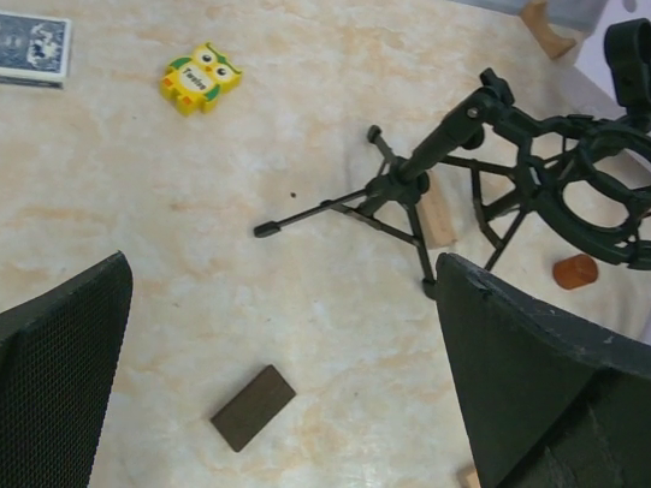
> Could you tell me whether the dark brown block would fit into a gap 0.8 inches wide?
No.
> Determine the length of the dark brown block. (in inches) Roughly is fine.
About 2 inches.
